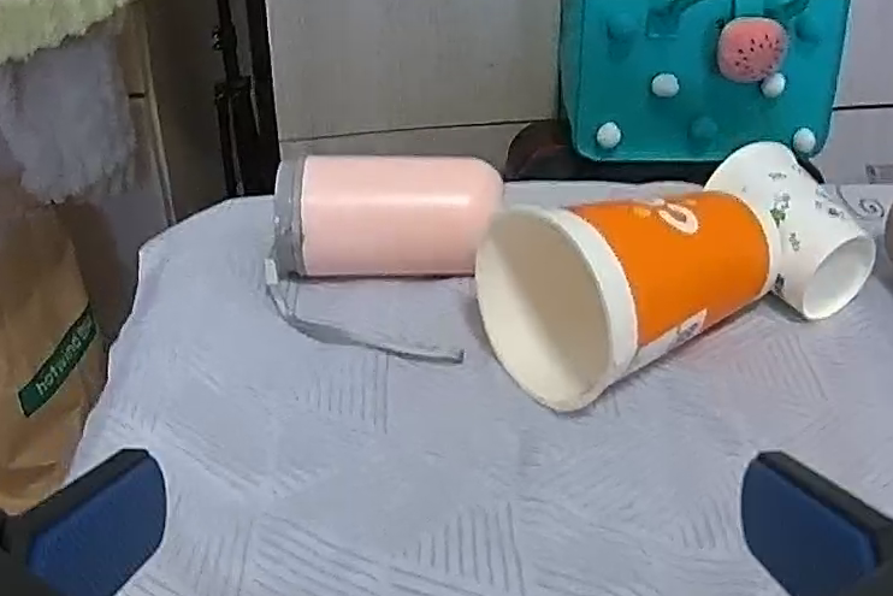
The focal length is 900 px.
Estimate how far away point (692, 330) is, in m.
0.399
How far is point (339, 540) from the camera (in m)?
0.327
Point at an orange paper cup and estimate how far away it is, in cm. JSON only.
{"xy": [625, 282], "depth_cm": 35.9}
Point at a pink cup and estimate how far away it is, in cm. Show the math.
Location: (390, 217)
Edge pixels: (389, 155), (389, 278)
Apparent size = 278 − 155 = 123 px
Real size ≈ 6.4 cm
Distance from the camera = focal length × real size ÷ apparent size = 900 × 6.4 ÷ 123 = 46.8 cm
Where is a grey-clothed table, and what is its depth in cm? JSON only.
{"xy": [433, 566], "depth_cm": 31.5}
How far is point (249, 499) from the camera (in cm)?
34.4
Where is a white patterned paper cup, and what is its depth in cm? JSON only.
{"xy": [794, 226], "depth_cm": 43.3}
